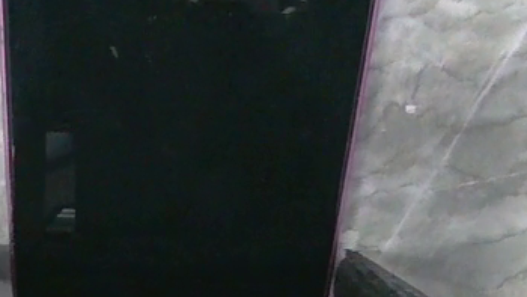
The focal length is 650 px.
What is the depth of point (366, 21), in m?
0.12
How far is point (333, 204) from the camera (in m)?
0.14
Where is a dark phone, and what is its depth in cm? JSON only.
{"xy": [187, 67], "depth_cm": 12.8}
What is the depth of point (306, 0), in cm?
12.2
